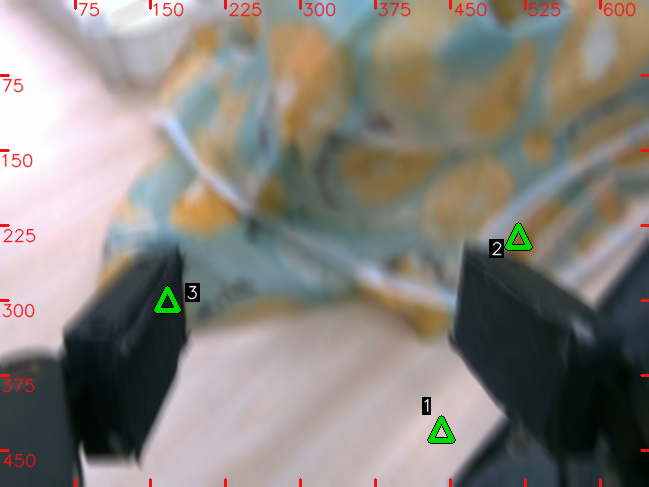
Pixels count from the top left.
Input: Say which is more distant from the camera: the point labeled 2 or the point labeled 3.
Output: the point labeled 2
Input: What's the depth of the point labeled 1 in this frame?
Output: 6.7 inches
